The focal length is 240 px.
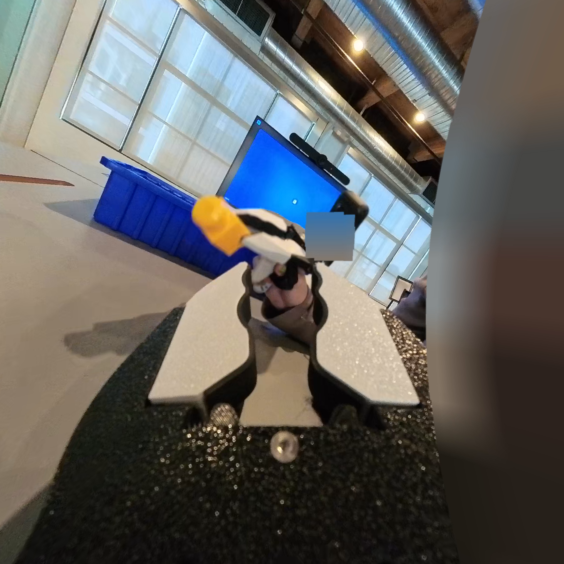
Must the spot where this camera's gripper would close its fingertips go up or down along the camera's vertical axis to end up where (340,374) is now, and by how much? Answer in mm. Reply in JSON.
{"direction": "down", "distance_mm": 36}

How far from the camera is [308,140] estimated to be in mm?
4043

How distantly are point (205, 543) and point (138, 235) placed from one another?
0.461 metres

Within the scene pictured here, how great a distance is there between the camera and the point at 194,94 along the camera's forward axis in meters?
3.468

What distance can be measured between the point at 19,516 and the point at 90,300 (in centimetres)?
16.1

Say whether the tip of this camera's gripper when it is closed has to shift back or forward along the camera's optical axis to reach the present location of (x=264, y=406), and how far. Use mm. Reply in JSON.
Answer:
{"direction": "forward", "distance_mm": 64}

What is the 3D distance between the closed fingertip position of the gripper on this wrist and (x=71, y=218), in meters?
0.384

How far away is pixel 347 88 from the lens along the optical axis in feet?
11.693

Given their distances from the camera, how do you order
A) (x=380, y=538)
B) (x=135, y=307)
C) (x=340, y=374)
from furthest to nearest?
(x=135, y=307) → (x=340, y=374) → (x=380, y=538)

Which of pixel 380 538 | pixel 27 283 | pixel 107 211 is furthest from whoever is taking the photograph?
pixel 107 211

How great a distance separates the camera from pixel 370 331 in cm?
8.3

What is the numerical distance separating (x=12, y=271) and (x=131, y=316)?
0.304ft

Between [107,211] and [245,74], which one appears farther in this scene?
[245,74]

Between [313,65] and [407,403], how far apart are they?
460.1 centimetres

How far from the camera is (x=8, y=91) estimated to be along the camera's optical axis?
2.654 metres

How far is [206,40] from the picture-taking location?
10.877 ft

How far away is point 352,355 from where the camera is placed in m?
0.075

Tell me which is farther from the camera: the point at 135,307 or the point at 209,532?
the point at 135,307

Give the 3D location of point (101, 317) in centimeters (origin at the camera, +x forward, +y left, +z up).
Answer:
(19.9, 15.2, -3.0)

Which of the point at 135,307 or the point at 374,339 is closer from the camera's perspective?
the point at 374,339

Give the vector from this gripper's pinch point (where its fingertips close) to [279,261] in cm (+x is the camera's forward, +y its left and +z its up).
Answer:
(11.1, 0.3, 1.3)

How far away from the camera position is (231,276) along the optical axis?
0.113m

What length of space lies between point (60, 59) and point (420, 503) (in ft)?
15.852

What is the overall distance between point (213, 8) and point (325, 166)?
6.811ft

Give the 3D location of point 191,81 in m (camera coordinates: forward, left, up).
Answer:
(3.409, 1.297, 2.893)

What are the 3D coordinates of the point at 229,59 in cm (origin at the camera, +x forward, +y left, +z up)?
(344.5, 75.9, 324.4)

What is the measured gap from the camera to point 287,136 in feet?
13.028
